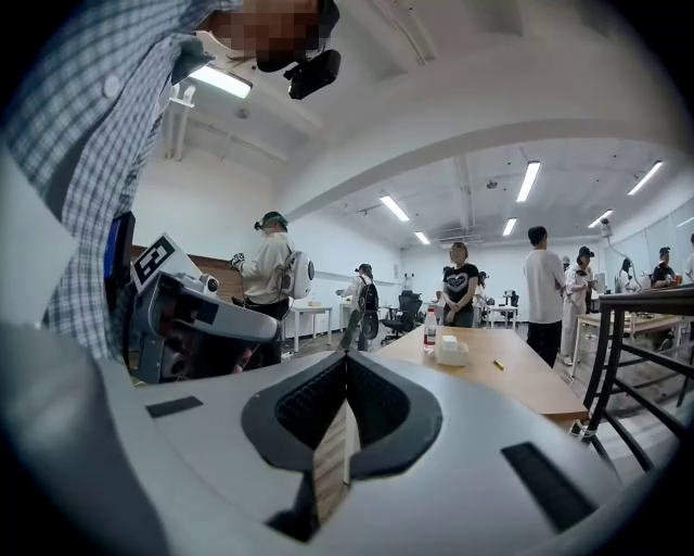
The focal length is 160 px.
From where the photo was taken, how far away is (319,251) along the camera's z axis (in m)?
3.449

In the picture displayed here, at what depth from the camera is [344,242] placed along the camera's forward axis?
4.013m

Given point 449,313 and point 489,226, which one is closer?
point 449,313

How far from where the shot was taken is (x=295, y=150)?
2.228 metres

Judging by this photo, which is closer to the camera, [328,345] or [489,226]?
[328,345]

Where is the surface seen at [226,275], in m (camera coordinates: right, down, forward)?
(-1.756, 0.009, 2.061)

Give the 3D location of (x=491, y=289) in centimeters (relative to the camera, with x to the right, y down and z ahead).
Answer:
(462.3, 47.1, 423.0)

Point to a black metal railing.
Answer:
(634,349)

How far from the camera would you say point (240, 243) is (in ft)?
7.309

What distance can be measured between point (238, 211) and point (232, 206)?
10.8cm

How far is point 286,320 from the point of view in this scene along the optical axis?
2794 mm

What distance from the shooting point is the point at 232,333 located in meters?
0.117

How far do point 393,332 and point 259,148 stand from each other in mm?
4230

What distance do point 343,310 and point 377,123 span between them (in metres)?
3.657

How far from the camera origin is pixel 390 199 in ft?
9.093

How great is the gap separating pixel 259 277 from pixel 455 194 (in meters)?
4.205

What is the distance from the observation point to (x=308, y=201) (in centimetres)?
180.9

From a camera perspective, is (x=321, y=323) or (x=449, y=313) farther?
(x=321, y=323)
